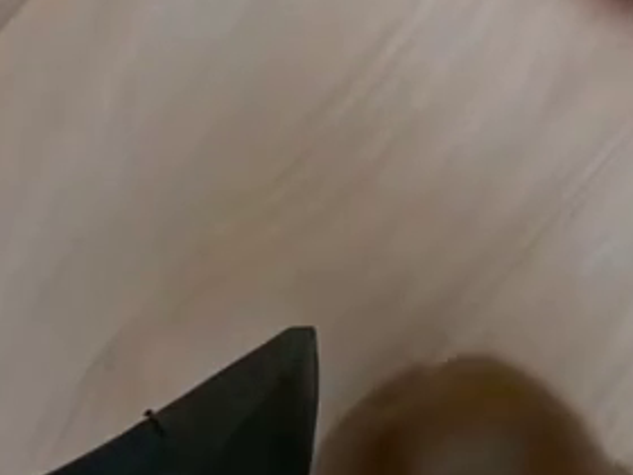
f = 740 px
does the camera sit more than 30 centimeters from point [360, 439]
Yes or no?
No.
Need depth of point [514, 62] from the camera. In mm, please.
130 millimeters.
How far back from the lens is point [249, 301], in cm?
13.4 centimeters.
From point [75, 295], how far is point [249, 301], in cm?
3.0 centimeters.
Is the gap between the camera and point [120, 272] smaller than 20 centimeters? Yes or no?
Yes.
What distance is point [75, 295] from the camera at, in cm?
13.3 centimeters.
